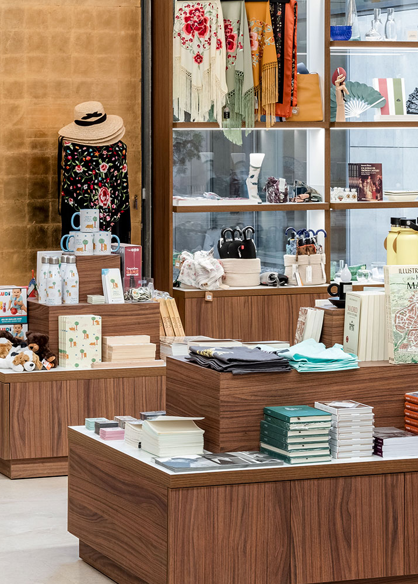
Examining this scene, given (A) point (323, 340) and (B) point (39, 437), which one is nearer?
(A) point (323, 340)

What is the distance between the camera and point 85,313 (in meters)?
5.92

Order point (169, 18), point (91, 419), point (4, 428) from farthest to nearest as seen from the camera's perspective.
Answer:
1. point (169, 18)
2. point (4, 428)
3. point (91, 419)

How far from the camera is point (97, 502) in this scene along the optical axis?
4.08 m

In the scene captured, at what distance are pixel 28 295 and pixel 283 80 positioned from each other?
2867mm

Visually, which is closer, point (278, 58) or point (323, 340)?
point (323, 340)

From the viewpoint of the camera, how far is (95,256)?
6062 millimetres

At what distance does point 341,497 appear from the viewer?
3.76 metres

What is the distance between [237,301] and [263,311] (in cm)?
21

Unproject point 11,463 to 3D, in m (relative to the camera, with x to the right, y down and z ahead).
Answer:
(-0.93, 0.81, 5.50)

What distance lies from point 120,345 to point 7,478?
0.86 m

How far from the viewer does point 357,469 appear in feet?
12.3

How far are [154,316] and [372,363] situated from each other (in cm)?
217

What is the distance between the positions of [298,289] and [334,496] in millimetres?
4316

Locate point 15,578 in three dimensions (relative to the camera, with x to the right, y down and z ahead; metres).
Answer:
(-0.68, 1.00, 4.08)

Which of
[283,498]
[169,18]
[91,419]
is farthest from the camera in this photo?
[169,18]

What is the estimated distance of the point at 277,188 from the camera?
8.32 metres

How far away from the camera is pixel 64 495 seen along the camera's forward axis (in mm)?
5226

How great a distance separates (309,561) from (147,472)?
0.58m

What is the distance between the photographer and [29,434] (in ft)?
18.0

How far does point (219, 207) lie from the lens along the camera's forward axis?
8.10 m

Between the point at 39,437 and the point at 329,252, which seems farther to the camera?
the point at 329,252

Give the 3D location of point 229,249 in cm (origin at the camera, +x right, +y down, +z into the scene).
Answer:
(14, -29, 794)
